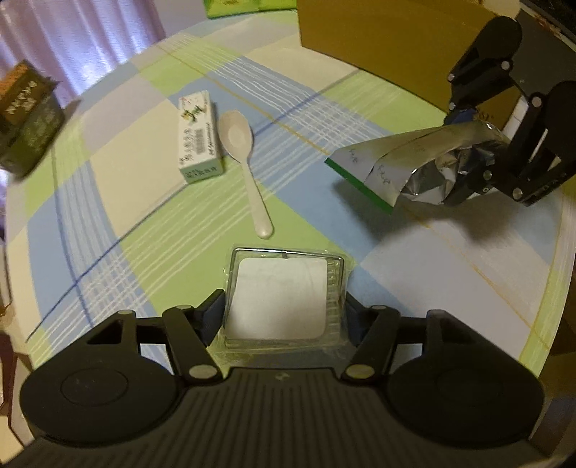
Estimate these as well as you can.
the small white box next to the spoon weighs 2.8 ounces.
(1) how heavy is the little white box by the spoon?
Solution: it weighs 2.8 ounces.
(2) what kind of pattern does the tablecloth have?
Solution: it has a checked pattern in pale green, blue and white.
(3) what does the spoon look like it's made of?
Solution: maybe plastic or wood
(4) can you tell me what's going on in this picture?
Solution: a black gripper is by a clear case with a white front on a checked tablecloth, with a spoon, a small white box and a shiny silver packet held by another black gripper further back.
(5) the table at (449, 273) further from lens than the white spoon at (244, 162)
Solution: No.
